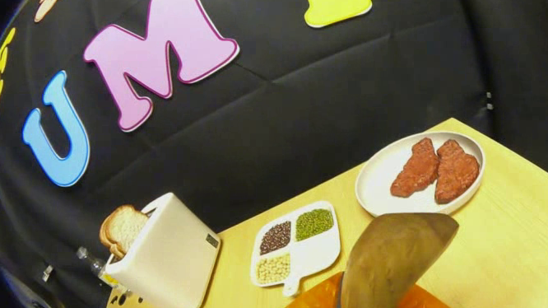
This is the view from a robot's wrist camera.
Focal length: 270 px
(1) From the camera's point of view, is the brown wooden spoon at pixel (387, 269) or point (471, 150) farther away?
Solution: Point (471, 150).
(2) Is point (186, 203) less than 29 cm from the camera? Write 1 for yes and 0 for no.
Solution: 0
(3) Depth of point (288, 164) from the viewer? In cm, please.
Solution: 61.7 cm.
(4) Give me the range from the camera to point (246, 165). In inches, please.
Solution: 24.2 in.
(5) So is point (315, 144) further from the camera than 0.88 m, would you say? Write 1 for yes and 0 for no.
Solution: 0
